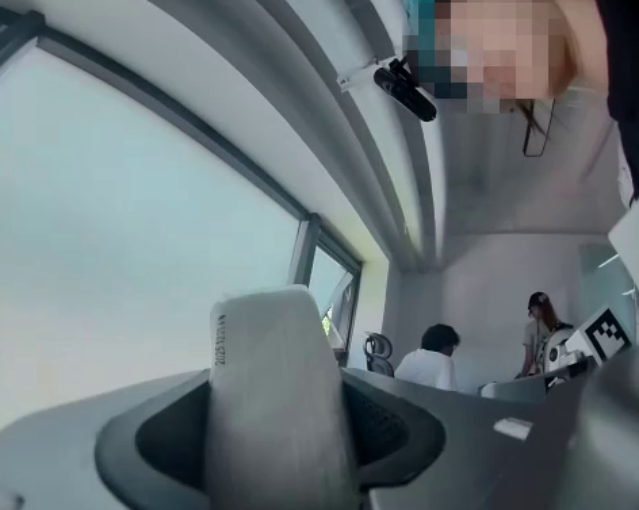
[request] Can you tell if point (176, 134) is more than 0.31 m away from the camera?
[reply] yes
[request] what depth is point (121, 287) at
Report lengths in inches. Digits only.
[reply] 18.0
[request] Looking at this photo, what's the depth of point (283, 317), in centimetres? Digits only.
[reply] 9.7
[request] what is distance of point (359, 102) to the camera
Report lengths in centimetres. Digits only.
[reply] 77.5
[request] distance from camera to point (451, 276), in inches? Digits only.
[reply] 101.5
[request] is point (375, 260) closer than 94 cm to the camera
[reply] no
